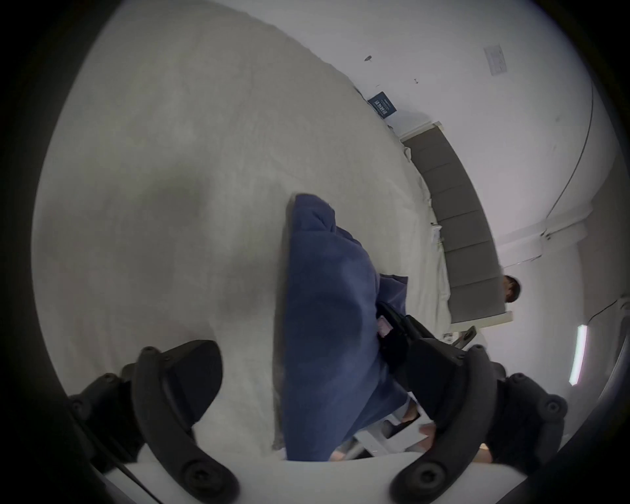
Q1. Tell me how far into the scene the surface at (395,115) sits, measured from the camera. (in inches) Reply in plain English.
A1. The surface at (395,115) sits 35.6 in from the camera.

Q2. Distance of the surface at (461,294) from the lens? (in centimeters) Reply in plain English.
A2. From the lens, the surface at (461,294) is about 63.0 cm away.

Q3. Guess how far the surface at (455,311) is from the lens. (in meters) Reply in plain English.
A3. Along the camera's viewing axis, the surface at (455,311) is 0.628 m out.

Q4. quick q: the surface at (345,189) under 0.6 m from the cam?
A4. Yes

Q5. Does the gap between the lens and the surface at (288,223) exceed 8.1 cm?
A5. Yes

